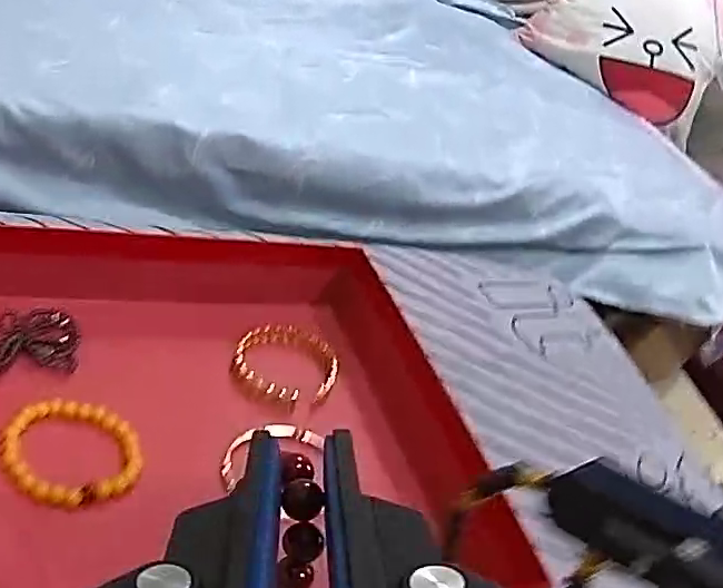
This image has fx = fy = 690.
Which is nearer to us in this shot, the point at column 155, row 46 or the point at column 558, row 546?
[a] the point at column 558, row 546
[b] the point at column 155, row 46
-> a
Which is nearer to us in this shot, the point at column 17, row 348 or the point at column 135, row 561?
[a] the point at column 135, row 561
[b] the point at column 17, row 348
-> a
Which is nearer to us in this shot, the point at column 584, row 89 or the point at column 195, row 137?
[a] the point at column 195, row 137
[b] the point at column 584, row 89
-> a
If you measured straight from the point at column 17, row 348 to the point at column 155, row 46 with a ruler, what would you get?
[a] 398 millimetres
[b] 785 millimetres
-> a
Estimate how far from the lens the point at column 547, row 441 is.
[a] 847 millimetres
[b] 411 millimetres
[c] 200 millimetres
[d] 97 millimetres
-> b
